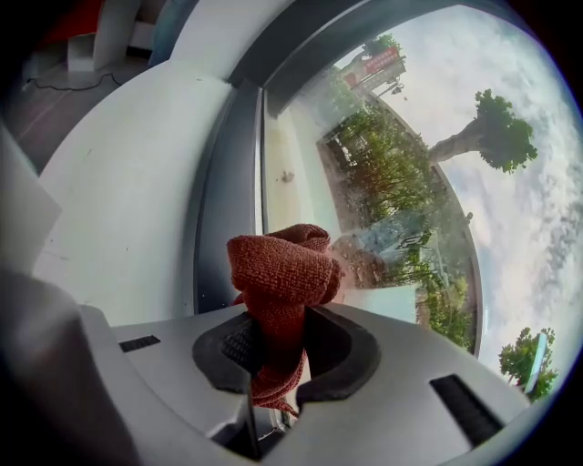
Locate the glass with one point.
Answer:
(392, 183)

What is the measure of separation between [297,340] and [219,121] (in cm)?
40.9

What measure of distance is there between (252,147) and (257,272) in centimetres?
23.1

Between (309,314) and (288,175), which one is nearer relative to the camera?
(309,314)

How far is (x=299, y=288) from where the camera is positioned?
0.238 feet

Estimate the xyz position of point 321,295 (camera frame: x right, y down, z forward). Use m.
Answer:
(0.019, 0.040, 0.078)

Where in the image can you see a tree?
[496,136]

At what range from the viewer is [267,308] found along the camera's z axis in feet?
0.238

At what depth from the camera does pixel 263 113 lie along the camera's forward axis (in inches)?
11.36

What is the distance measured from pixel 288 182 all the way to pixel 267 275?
1.315 ft

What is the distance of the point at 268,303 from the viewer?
7.2cm

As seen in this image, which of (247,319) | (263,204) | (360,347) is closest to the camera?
(360,347)

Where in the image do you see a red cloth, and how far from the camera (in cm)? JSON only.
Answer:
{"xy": [282, 269], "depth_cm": 7.2}

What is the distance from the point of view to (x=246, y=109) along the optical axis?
10.01 inches

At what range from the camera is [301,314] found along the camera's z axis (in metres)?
0.075

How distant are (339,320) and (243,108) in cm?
40.1

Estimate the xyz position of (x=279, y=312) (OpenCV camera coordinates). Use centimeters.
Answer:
(-0.6, 4.8, 7.3)

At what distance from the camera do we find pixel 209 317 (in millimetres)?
66

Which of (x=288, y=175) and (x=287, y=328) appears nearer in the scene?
(x=287, y=328)

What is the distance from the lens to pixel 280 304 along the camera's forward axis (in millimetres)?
72
